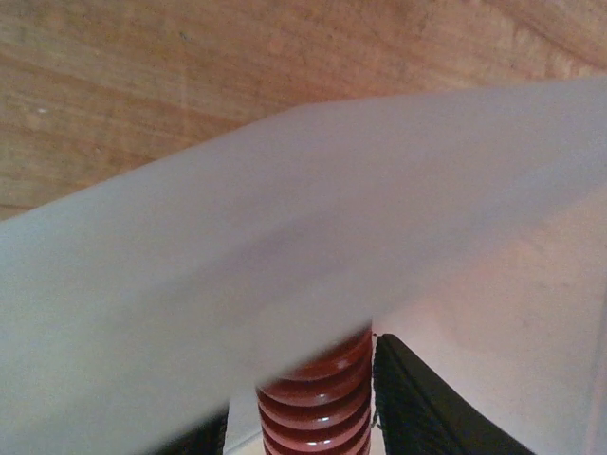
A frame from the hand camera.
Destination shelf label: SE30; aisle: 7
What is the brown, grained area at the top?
It is a wooden surface.

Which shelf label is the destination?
The destination shelf label is SE30.

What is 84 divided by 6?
84 divided by 6 is 14.

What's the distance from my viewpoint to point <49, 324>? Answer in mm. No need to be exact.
Approximately 78 mm

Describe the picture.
A reddish ribbed object sits between dark gripper fingers, with a blurry pale flap or panel in front and a wooden surface behind.

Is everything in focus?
No, the pale shape across the middle is very blurry.

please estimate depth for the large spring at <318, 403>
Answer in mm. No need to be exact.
Approximately 84 mm

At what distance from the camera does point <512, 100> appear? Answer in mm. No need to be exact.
Approximately 114 mm

